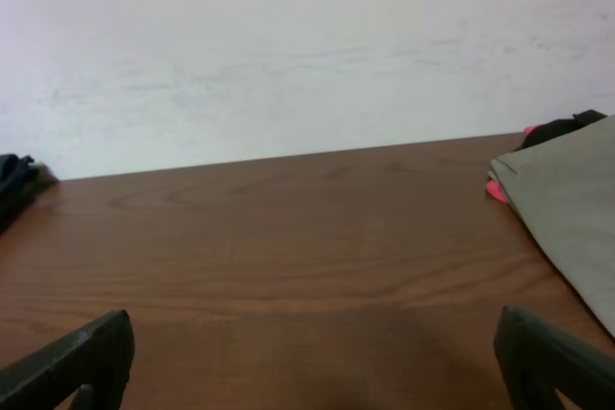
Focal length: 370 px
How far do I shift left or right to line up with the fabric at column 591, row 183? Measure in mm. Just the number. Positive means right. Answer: 303
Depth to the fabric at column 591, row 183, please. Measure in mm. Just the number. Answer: 398
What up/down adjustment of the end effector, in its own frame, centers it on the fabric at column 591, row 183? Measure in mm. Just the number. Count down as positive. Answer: 75
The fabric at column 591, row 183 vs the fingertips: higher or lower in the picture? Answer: higher
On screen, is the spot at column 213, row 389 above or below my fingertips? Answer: below
